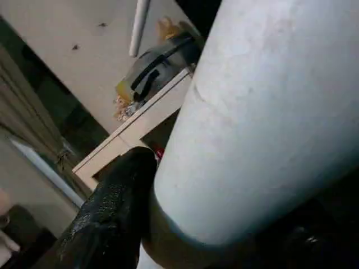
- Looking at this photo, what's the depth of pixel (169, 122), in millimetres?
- Somewhere near 692mm.
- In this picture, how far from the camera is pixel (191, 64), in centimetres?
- Depth: 66.4cm.
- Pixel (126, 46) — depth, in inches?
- Roughly 36.3in from the viewpoint.
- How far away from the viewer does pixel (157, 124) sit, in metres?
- It's roughly 0.681m from the lens.
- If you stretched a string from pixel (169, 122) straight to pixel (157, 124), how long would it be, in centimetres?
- 3.8cm or so.
